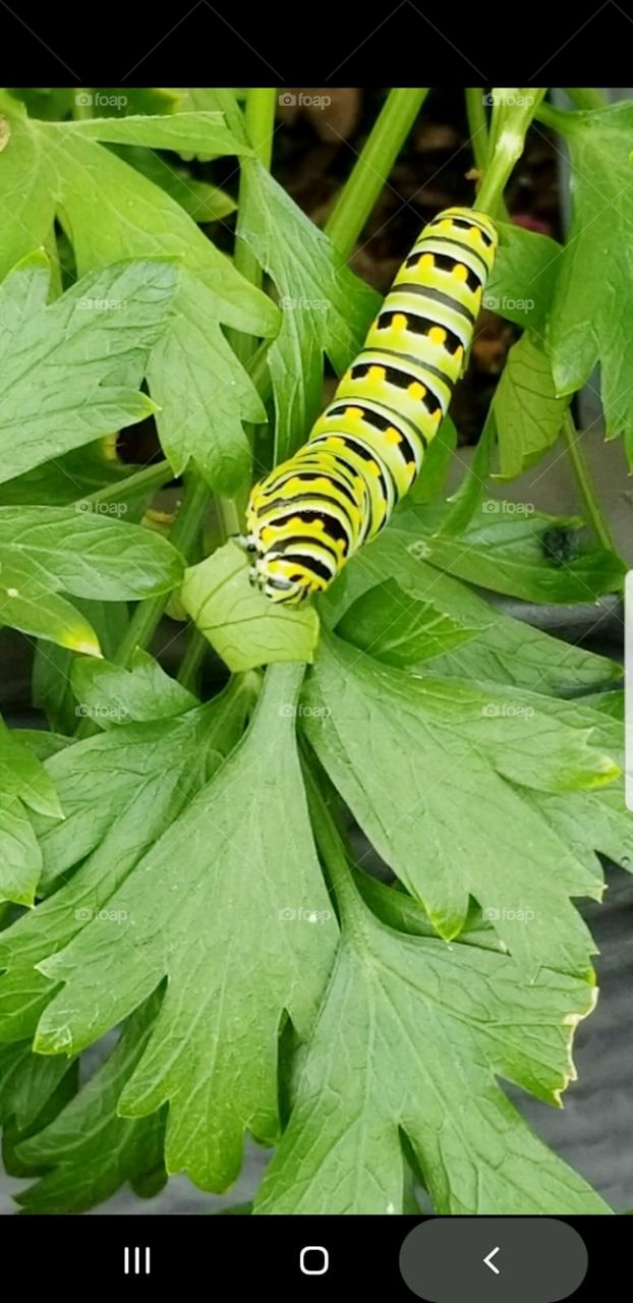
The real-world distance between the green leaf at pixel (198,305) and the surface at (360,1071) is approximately 79 mm.
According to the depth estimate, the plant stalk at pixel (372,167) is 206 mm from the camera.
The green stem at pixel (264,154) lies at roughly 198 mm from the camera.
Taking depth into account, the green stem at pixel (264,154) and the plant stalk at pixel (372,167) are 14 mm apart.
